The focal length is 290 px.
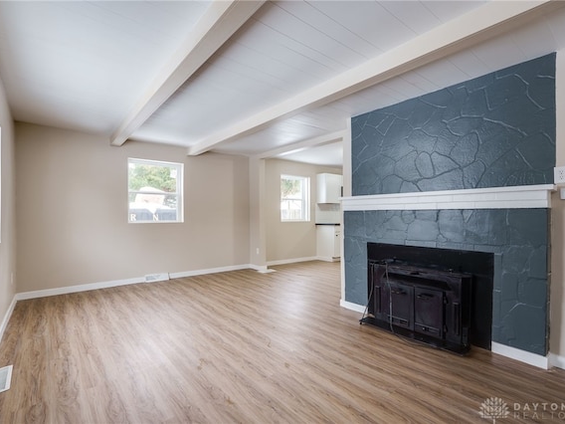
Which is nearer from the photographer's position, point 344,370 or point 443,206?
point 344,370

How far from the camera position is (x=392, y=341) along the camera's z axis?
2.92 meters

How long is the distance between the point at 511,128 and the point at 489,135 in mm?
164

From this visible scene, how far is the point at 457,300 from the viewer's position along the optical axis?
2.77 m

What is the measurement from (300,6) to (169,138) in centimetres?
382

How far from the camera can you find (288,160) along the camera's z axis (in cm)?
733

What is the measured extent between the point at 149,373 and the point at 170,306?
1702mm

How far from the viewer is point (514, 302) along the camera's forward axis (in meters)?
2.62

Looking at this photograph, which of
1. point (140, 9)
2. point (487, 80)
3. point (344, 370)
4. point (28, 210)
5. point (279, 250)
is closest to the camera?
point (140, 9)

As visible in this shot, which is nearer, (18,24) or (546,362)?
(18,24)

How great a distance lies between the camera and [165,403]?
188cm

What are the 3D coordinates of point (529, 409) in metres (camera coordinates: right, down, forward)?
(1.58, 1.27, 1.94)

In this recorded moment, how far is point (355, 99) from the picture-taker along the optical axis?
3.34 m

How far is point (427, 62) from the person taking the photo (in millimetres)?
2327

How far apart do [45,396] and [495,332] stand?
363 cm

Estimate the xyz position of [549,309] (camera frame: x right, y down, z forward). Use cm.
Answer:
(219, 80, 248)

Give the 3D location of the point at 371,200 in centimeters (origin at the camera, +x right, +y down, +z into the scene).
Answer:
(110, -14, 367)

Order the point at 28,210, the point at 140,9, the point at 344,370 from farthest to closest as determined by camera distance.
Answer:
the point at 28,210, the point at 344,370, the point at 140,9

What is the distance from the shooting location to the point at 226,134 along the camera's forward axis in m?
4.58

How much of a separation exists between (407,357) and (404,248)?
1198mm

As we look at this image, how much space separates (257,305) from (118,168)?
3.37 m

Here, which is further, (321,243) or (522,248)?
(321,243)

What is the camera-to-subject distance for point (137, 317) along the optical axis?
11.3 ft
